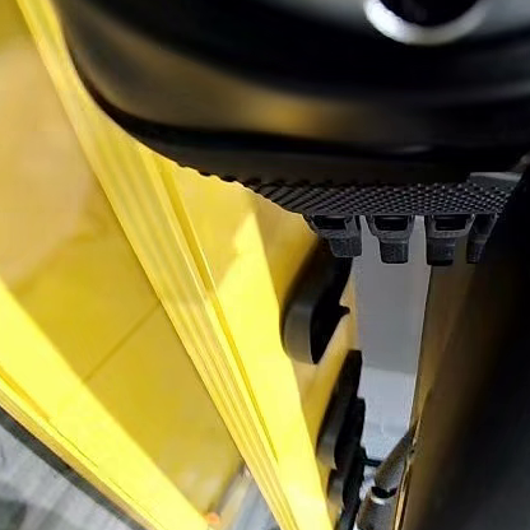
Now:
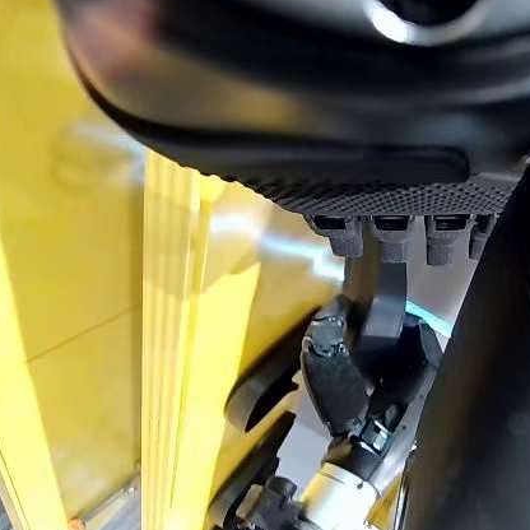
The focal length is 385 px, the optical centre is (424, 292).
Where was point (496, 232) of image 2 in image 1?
on the gripper
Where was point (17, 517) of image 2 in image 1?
[151, 529]
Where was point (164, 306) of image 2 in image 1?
[145, 231]
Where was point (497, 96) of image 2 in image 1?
on the gripper
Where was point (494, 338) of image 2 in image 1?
on the gripper
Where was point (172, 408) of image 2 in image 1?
[222, 357]
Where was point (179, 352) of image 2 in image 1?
[192, 286]
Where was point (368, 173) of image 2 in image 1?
on the gripper
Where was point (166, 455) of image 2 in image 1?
[243, 412]
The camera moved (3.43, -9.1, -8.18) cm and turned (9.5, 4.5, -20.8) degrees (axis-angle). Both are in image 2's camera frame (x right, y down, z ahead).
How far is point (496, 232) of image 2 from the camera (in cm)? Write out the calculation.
Match in image 1: it moves with the camera, so can't triangulate
Depth by eye: about 6.6 cm
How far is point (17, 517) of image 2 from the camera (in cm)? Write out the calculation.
Match in image 1: (151, 529)
Lens distortion: too large to triangulate
Depth by eye: about 84.4 cm
